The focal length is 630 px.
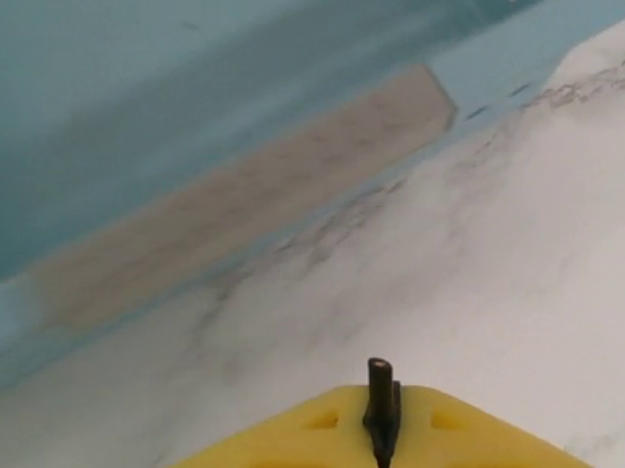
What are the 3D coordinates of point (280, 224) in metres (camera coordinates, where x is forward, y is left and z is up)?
(0.117, 0.005, 0.002)

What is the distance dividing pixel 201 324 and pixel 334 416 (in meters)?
0.112

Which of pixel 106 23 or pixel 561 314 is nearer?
pixel 561 314

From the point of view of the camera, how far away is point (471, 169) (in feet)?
0.636

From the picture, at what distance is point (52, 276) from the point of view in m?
0.109

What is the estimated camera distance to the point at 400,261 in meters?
0.189

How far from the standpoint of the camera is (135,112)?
0.204 metres

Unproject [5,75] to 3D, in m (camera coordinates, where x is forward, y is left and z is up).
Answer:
(0.210, 0.097, 0.050)

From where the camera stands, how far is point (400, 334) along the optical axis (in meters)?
0.184

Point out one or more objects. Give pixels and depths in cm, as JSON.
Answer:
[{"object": "blue basket", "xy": [190, 86], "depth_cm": 20.5}]

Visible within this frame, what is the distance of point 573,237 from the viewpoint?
0.186 meters

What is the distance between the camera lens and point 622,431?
17.2 centimetres

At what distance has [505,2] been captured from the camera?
0.612 feet

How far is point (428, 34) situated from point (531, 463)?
16.2cm

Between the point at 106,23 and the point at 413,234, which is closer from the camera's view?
the point at 413,234

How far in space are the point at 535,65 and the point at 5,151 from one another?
0.163m
